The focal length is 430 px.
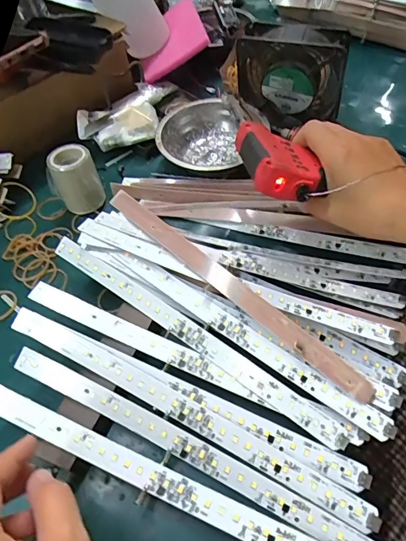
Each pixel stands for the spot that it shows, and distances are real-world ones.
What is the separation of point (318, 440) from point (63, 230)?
0.32 m

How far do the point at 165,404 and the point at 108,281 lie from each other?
0.12 meters

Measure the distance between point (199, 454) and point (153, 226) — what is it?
0.639 feet

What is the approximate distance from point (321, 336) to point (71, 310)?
0.685 feet

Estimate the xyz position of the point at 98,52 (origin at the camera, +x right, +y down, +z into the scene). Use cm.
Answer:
(-12.3, -25.5, 48.2)

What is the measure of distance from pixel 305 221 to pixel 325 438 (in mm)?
207

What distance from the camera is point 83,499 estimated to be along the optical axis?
321 millimetres

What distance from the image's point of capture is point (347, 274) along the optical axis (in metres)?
0.38

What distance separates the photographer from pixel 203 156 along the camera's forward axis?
50.4 centimetres

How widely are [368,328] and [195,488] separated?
171mm

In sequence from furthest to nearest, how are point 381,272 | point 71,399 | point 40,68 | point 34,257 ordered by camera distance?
point 40,68, point 34,257, point 381,272, point 71,399

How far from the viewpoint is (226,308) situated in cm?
36.5

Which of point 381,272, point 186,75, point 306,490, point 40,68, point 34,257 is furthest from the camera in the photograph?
point 186,75

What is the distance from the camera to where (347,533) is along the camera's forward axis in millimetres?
285

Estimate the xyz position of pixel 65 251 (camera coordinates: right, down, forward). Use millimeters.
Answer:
(-126, -19, 399)

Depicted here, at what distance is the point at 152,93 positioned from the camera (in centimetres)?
53.4

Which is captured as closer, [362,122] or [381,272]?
[381,272]

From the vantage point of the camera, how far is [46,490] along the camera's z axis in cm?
25.6

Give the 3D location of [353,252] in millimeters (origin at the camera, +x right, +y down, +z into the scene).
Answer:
(144, -17, 399)

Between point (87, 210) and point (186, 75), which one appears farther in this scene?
point (186, 75)

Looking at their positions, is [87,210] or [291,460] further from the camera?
[87,210]

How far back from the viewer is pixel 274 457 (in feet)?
1.02

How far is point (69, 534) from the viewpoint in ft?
0.75
